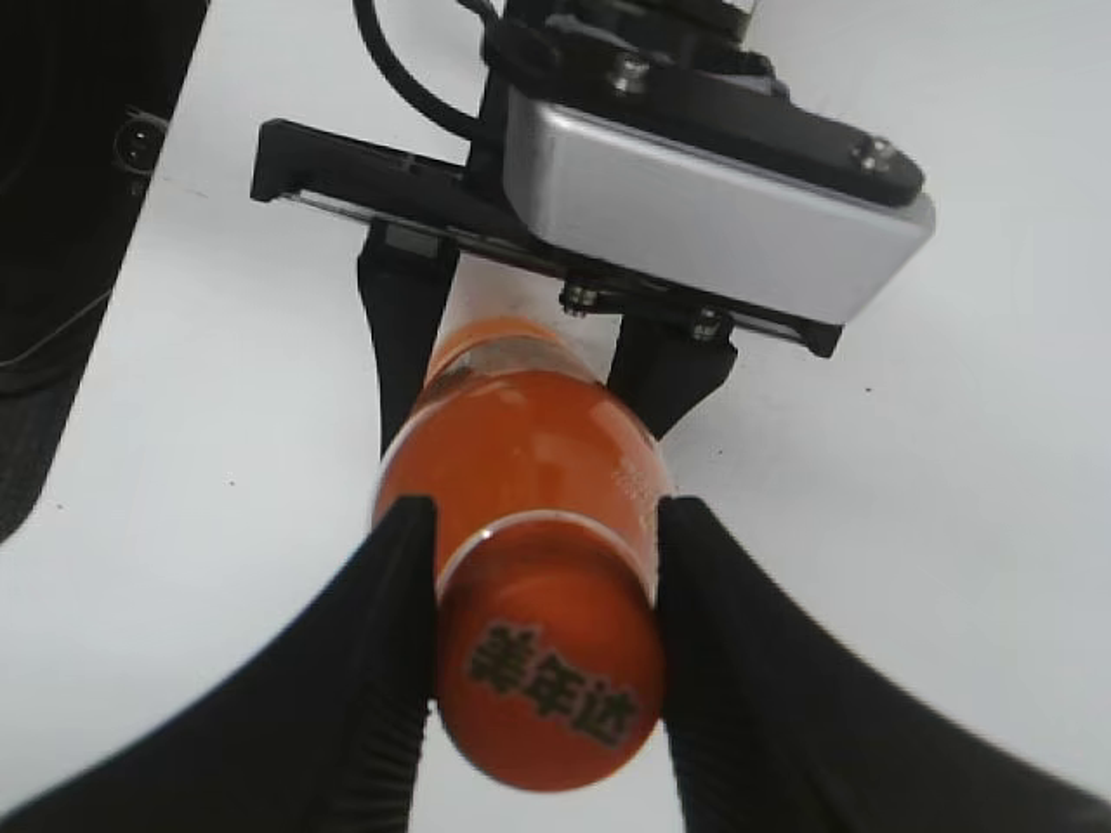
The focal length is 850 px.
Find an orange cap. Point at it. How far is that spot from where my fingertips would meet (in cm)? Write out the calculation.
Where the fingertips would meet: at (551, 563), depth ~ 12.1 cm
Orange cap: at (549, 681), depth ~ 10.3 cm
Forward = object depth - fingertip depth = 10.3 - 12.1 = -1.8 cm
Right of the fingertips ~ 0.0 cm
Down from the fingertips ~ 1.0 cm
Straight-line distance = sqrt(forward**2 + right**2 + down**2) = sqrt((-1.8)**2 + 0.0**2 + 1.0**2) = 2.1 cm
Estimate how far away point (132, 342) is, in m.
0.314
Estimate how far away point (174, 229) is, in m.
0.312
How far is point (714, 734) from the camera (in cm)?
9.1
